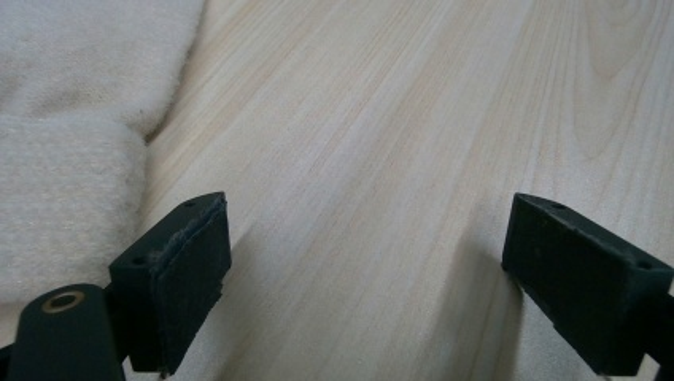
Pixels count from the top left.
- depth reading for the spot at pixel (267,92): 13.5 cm.
- additional distance the spot at pixel (367,192) beyond the spot at pixel (517,237): 3.0 cm.
- farther one between the spot at pixel (517,313) and the spot at pixel (385,75): The spot at pixel (385,75).
- viewer distance to the spot at pixel (348,30): 15.1 cm.
